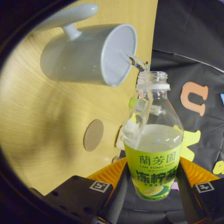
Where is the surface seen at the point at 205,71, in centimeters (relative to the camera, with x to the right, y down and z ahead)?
(91.8, -52.8, 72.4)

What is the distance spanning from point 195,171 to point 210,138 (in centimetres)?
98.3

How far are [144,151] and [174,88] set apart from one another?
3.014ft

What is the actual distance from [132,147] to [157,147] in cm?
2.4

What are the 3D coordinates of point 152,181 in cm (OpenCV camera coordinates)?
(3.4, 8.9, 8.9)

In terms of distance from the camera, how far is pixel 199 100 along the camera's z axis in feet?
2.369

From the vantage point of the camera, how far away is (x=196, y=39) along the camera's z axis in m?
0.518

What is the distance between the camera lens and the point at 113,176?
0.305 ft

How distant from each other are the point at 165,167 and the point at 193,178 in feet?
0.106

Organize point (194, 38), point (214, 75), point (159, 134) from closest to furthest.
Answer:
point (159, 134) < point (194, 38) < point (214, 75)

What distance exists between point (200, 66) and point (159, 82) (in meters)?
1.187

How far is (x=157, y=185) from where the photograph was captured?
0.088 metres

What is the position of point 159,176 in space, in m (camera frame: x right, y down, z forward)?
(0.041, 0.078, 0.085)

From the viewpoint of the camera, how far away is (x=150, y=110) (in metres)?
0.090

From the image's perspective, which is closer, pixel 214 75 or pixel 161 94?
pixel 161 94

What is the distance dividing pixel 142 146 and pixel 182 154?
0.891m

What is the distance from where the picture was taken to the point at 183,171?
0.255ft

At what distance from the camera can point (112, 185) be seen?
2.89 inches

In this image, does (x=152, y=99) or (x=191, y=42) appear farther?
(x=191, y=42)

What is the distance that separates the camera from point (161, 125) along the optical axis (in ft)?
0.273

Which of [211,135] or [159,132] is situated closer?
[159,132]

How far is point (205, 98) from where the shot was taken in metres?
0.704

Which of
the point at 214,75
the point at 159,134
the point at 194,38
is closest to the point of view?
the point at 159,134
